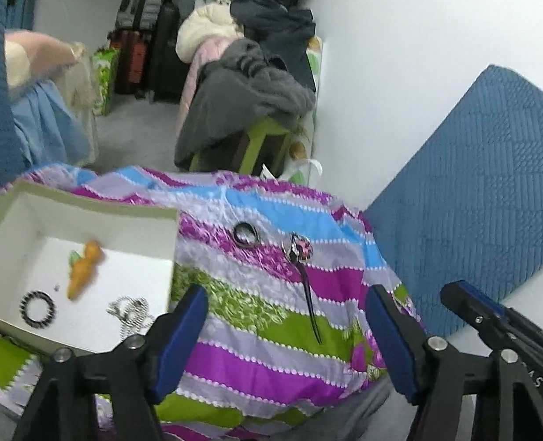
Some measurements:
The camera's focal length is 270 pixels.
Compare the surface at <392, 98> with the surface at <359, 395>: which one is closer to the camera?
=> The surface at <359, 395>
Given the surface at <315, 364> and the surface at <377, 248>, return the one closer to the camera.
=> The surface at <315, 364>
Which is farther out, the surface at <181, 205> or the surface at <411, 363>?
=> The surface at <181, 205>
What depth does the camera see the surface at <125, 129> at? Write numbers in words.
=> One thousand one hundred ninety-seven millimetres
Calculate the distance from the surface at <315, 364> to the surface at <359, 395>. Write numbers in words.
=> Ninety-two millimetres
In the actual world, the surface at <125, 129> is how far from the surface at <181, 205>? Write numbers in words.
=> One thousand sixty-five millimetres
